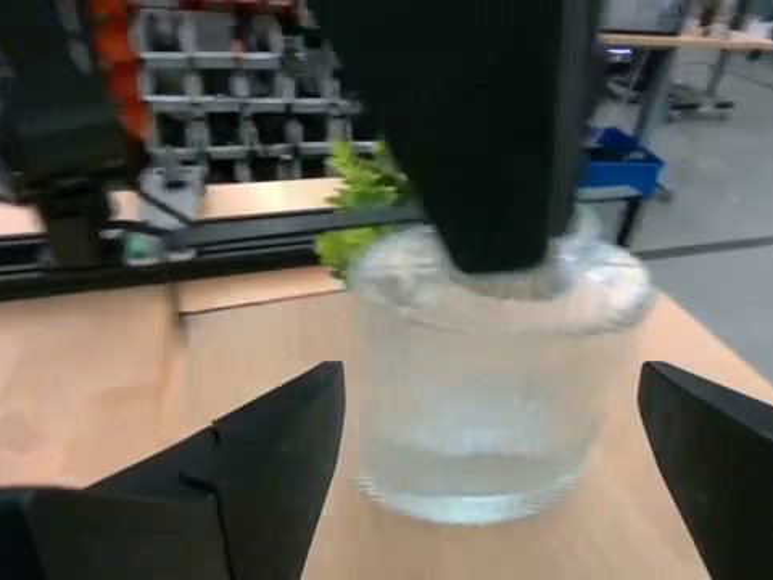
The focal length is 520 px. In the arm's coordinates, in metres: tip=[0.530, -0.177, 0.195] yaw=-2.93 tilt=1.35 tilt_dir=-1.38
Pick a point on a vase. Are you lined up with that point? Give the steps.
Vase: at (475, 387)
Spot straight below the gripper: (488, 381)
Gap right in the image ≈ -0.002 m
Gap up in the image ≈ 0.002 m
Image right, in the arm's axes = (cos(yaw), sin(yaw)) = (cos(-2.93), sin(-2.93)) = (-0.978, -0.210)
Image up, in the arm's axes = (-sin(yaw), cos(yaw)) = (0.210, -0.978)
Move = gap right · image right + gap up · image up = -0.002 · (-0.978, -0.210) + 0.002 · (0.210, -0.978) = (0.002, -0.002) m
Target = tip + move = (0.530, -0.177) + (0.002, -0.002) = (0.532, -0.179) m
Length of the move = √(0.002² + (-0.002)²) = 0.003 m
Lined up (within 0.02 m)? 0.003 < 0.02, so yes
